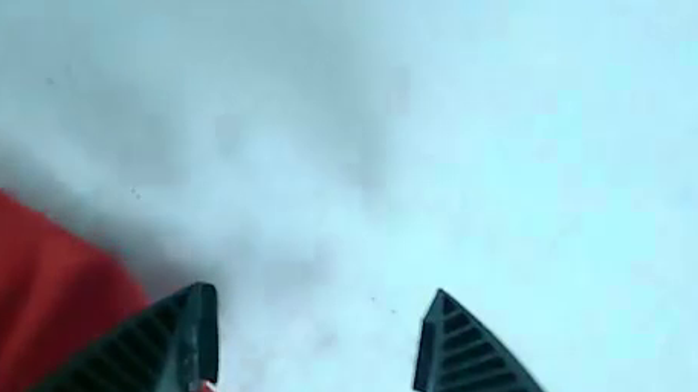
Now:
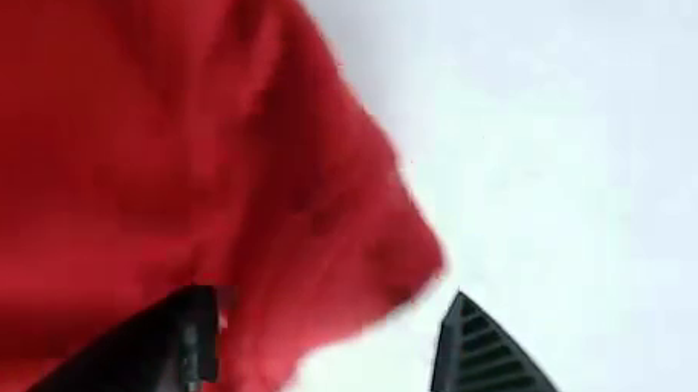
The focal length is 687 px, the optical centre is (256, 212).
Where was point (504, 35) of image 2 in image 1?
out of view
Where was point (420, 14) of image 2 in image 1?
out of view
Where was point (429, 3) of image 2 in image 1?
out of view
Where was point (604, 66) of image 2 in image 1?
out of view
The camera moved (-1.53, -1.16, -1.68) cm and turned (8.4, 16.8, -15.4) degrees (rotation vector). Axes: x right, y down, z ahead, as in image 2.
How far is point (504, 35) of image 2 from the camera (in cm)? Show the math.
Match in image 1: out of view, so can't triangulate
Depth by eye ~ 15.6 cm
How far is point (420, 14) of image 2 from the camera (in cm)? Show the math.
Match in image 1: out of view, so can't triangulate
Depth by eye ~ 15.1 cm
